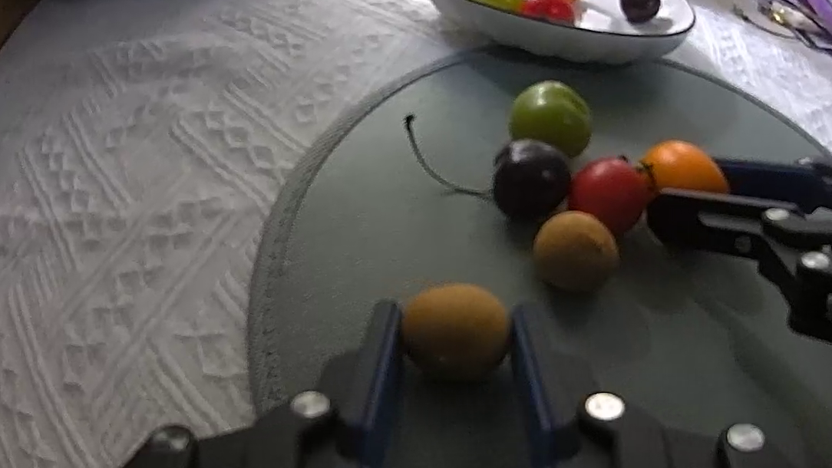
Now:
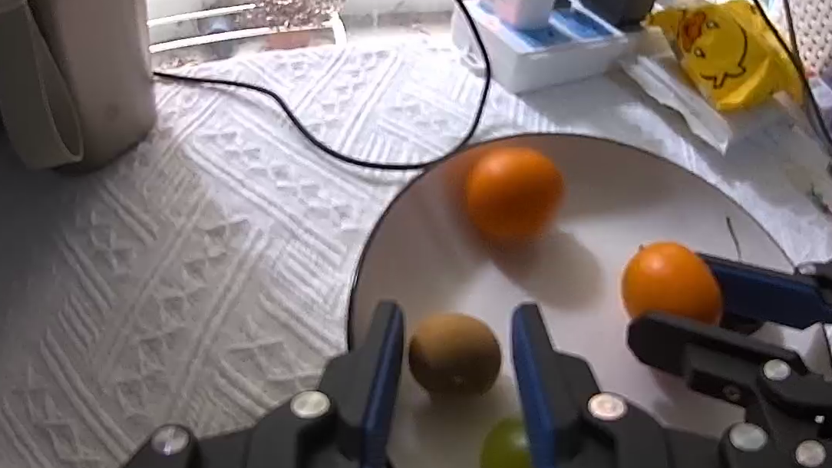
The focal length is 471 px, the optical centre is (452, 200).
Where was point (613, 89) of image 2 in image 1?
out of view
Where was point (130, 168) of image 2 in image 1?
out of view
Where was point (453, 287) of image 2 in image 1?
out of view
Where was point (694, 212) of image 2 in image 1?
out of view
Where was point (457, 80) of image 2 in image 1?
out of view
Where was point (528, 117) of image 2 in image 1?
out of view
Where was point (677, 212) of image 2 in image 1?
out of view
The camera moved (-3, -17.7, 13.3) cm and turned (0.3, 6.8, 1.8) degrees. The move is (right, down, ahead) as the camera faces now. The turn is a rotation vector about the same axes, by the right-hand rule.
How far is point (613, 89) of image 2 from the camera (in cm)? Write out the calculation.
Same point in image 1: out of view, so can't triangulate
Estimated depth ≈ 28.6 cm
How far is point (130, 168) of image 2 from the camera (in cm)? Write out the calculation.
Same point in image 1: out of view, so can't triangulate
Estimated depth ≈ 17.8 cm
